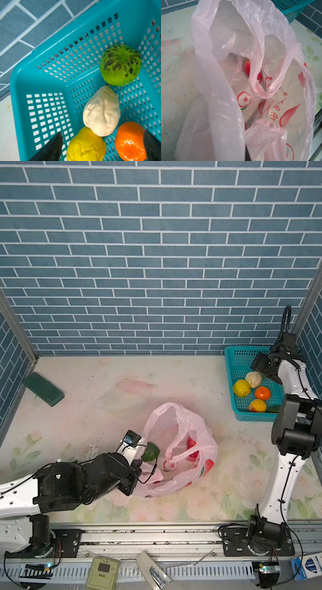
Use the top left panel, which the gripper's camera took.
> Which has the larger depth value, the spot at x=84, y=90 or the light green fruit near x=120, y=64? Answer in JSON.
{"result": "spot at x=84, y=90"}
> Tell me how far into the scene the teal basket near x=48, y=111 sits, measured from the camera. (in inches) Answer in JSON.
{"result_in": 8.1}
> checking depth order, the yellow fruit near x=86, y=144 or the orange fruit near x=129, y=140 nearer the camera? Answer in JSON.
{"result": "orange fruit"}
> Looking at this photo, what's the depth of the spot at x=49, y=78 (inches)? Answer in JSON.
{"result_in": 8.7}
